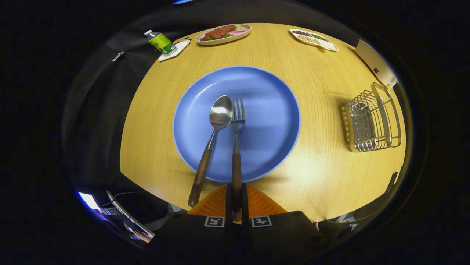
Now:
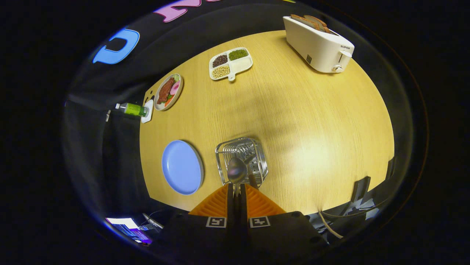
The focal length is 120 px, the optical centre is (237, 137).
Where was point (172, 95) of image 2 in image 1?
[230, 35]
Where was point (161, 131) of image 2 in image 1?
[191, 67]
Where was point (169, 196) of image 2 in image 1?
[156, 177]
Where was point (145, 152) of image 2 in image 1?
[141, 98]
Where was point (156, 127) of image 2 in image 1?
[182, 63]
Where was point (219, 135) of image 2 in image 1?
[316, 87]
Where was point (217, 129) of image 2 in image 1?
[312, 80]
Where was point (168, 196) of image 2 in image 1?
[154, 176]
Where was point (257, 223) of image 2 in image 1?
on the gripper
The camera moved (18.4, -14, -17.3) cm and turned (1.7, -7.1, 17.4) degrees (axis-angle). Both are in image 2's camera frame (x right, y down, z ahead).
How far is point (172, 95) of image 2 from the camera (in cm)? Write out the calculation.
Same point in image 1: (230, 35)
Lens distortion: too large to triangulate
Estimated depth ≈ 43.8 cm
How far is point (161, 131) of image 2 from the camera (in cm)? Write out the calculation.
Same point in image 1: (191, 67)
Lens distortion: too large to triangulate
Estimated depth ≈ 45.2 cm
